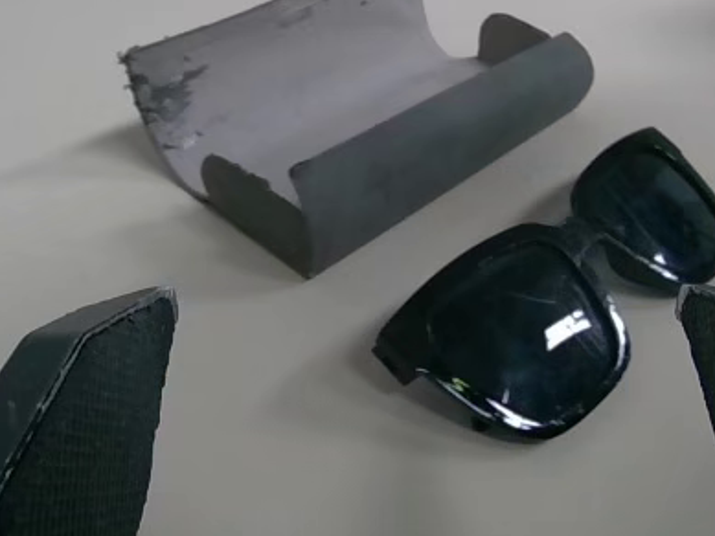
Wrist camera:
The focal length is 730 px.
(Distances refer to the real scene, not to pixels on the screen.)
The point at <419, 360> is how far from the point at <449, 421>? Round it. 2 centimetres
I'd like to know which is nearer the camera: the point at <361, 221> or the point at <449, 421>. The point at <449, 421>
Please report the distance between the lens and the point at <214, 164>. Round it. 23 centimetres
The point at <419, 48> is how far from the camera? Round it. 33 centimetres
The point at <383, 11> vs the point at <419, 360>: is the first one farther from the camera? Yes
